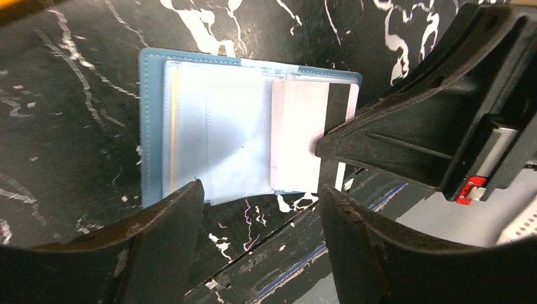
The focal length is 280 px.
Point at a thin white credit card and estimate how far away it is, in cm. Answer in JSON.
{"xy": [294, 139], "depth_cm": 19.1}
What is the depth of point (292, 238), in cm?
27.9
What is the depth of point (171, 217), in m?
0.100
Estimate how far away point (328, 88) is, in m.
0.174
